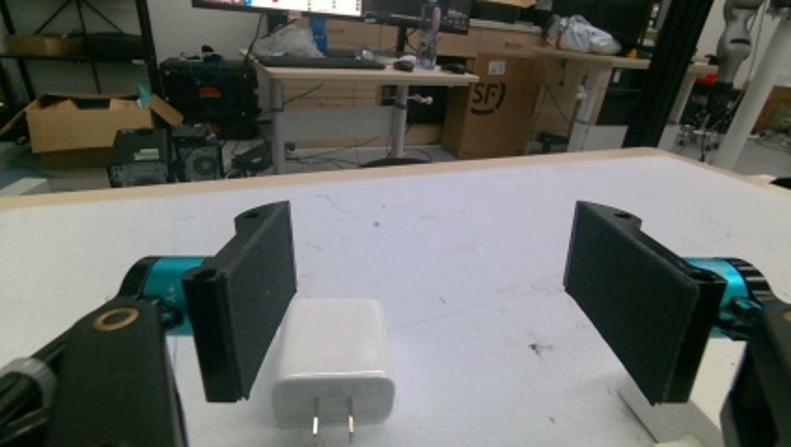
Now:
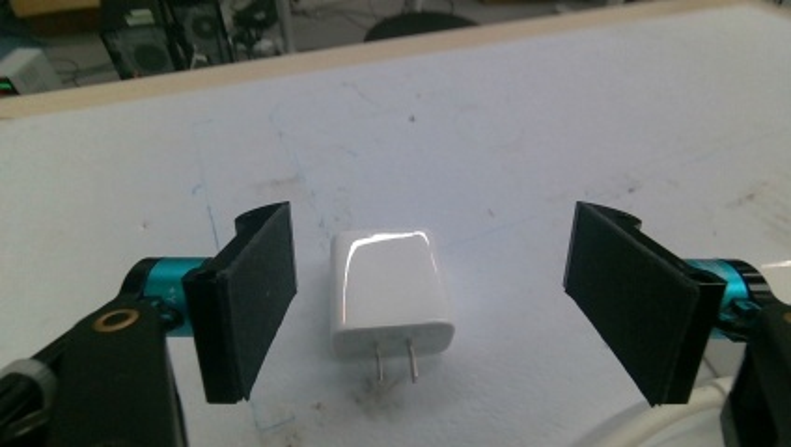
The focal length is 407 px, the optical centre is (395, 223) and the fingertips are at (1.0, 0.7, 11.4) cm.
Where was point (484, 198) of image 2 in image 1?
[436, 288]
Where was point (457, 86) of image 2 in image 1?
[419, 201]
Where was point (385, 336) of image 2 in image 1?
[325, 391]
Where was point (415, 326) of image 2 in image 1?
[356, 380]
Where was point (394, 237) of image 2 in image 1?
[346, 301]
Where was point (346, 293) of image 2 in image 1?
[293, 342]
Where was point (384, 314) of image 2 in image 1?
[326, 368]
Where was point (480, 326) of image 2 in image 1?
[425, 399]
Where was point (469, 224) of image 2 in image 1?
[421, 308]
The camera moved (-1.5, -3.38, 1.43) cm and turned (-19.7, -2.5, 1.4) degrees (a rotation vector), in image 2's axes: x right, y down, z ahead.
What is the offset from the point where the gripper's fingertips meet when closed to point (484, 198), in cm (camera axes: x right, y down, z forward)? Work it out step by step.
In image 1: (436, 288)
Lens distortion: small
Corrected for the turn = (436, 288) rotated by (19.7, 2.5, -1.4) degrees = (454, 145)
Parallax in y = 145 - 198 = -53 px
Pixels from centre = 145 - 223 = -78 px
Depth = (focal length · move down - pixels from centre · move ahead) / parallax = (407 · (-3.38) - (-78) · 1.43) / (-53) = (-1375.66 - (-111.54)) / (-53) = -1264.12 / (-53) = 23.9 cm
Right of the camera = (x - centre x) · depth / focal length = (484 - 395) · 23.9 / 407 = 5.2 cm
Down from the camera = (y - centre y) · depth / focal length = (198 - 223) · 23.9 / 407 = -1.5 cm
From the fingertips = (right, down, depth) - fingertips = (5.2, -1.5, 23.9) - (1.0, 0.7, 11.4) = (4.2, -2.2, 12.5) cm
Would the fingertips close on that exact spot? no
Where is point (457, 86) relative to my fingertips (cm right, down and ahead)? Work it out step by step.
In image 1: (419, 201)
Lens distortion: small
Corrected for the turn = (419, 201) rotated by (19.7, 2.5, -1.4) degrees = (437, 51)
Parallax in y = 51 - 86 = -35 px
Pixels from centre = 51 - 223 = -172 px
Depth = (focal length · move down - pixels from centre · move ahead) / parallax = (407 · (-3.38) - (-172) · 1.43) / (-35) = (-1375.66 - (-245.96)) / (-35) = -1129.7 / (-35) = 32.3 cm
Right of the camera ≈ 5.0 cm
Down from the camera ≈ -11.0 cm
From the fingertips = (right, down, depth) - fingertips = (5.0, -11.0, 32.3) - (1.0, 0.7, 11.4) = (4.0, -11.7, 20.9) cm
Would the fingertips close on that exact spot? no
